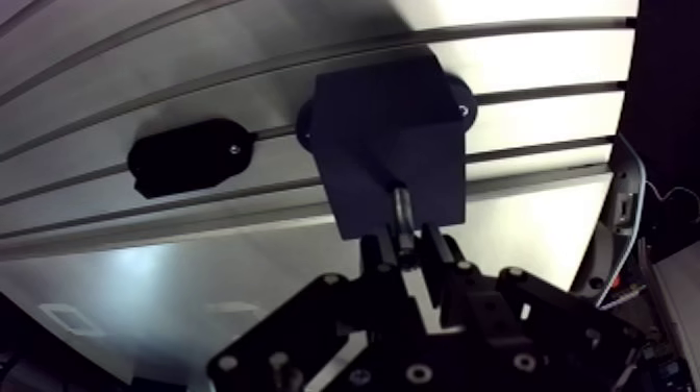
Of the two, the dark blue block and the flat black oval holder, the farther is the flat black oval holder.
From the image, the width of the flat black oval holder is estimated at 4.7 centimeters.
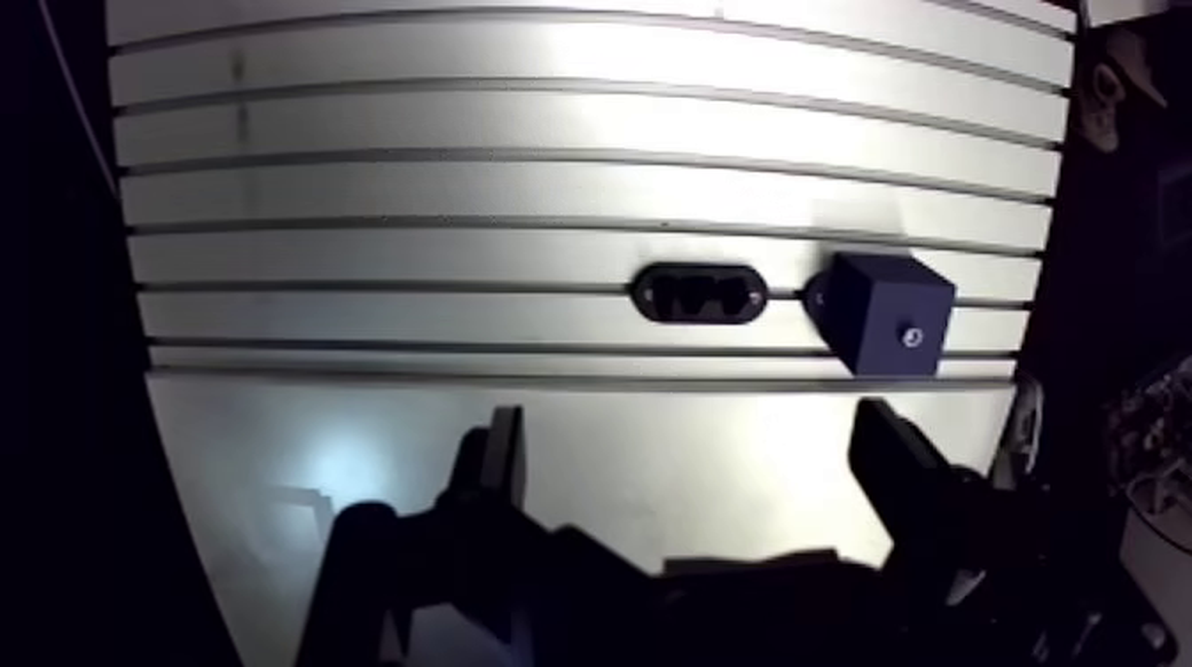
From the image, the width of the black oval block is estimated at 4.5 centimeters.
